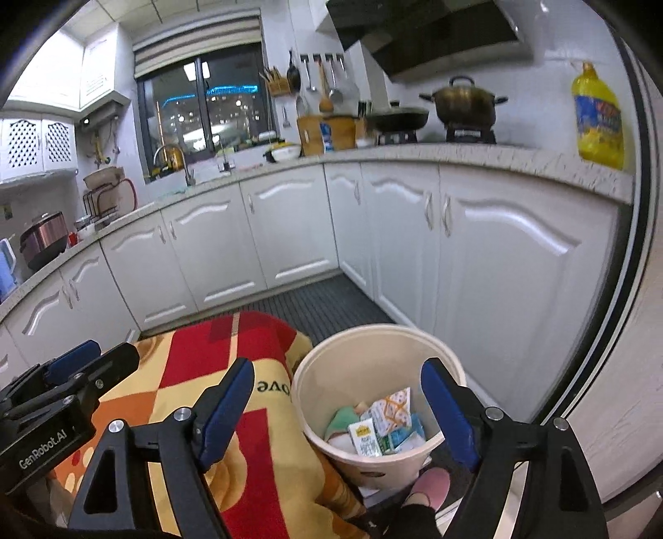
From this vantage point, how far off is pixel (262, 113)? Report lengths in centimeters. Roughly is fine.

153 cm.

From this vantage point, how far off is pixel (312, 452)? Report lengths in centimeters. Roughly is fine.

24 cm.

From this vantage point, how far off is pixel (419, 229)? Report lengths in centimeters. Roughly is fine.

70 cm.

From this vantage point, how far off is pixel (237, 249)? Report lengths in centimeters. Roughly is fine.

133 cm.

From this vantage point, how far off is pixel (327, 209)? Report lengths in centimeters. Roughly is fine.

140 cm.

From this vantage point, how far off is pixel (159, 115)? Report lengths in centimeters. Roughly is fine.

125 cm.

